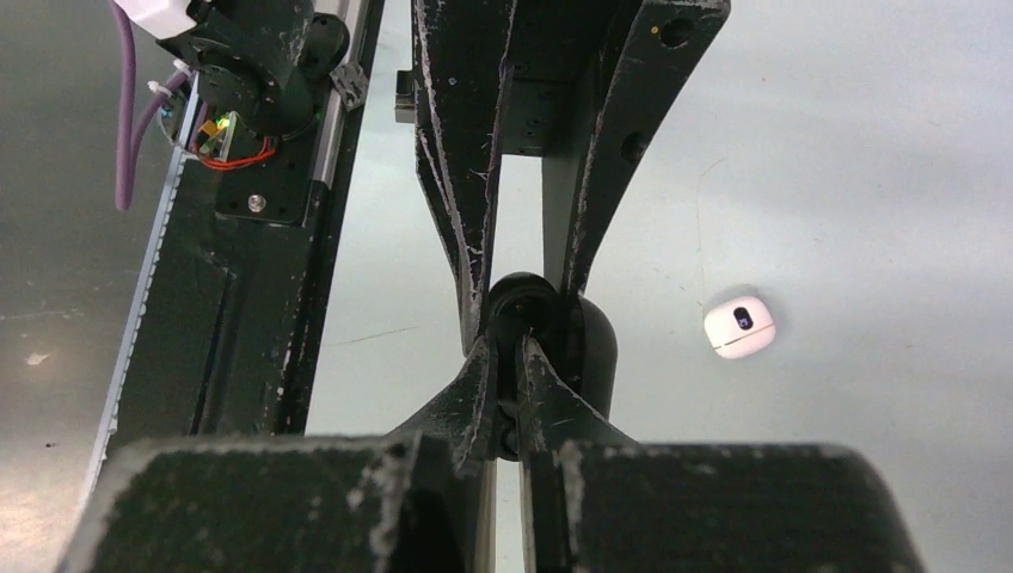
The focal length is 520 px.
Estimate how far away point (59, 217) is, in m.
0.415
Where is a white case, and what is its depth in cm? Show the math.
Pixel: (738, 328)
Edges: (710, 342), (770, 312)
Apparent size = √((770 − 710)² + (342 − 312)²) = 67 px
Actual size ≈ 5.4 cm
Distance = focal length × actual size ÷ apparent size = 520 × 5.4 ÷ 67 = 41.9 cm
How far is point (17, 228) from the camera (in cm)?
41.1
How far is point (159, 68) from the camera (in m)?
0.447
